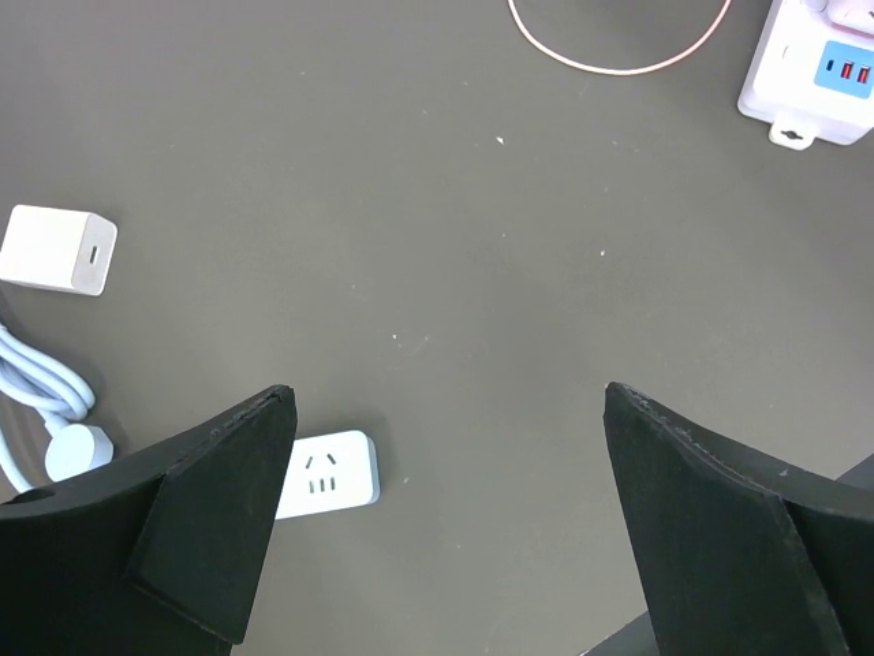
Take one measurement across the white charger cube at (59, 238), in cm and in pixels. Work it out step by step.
Physical size: about 5.6 cm
Endpoints: (52, 290), (63, 209)
Size in pixels = sqrt((63 - 52)^2 + (290 - 209)^2) = 82 px
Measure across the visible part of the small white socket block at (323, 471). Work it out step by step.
Physical size: about 4.3 cm
Endpoints: (318, 437), (330, 510)
Size in pixels = sqrt((330 - 318)^2 + (510 - 437)^2) = 74 px
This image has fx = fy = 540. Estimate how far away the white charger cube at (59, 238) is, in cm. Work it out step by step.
Distance = focal length * physical size / size in pixels = 540 * 5.6 / 82 = 36.9 cm
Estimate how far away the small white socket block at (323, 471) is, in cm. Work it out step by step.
Distance = focal length * physical size / size in pixels = 540 * 4.3 / 74 = 31.4 cm
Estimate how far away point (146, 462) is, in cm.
9.0
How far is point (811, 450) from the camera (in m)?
0.323
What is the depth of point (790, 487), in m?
0.077
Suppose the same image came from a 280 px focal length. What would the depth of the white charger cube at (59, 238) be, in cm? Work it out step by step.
Distance = focal length * physical size / size in pixels = 280 * 5.6 / 82 = 19.1 cm
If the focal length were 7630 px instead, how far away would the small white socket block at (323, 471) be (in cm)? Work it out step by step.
Distance = focal length * physical size / size in pixels = 7630 * 4.3 / 74 = 443.4 cm
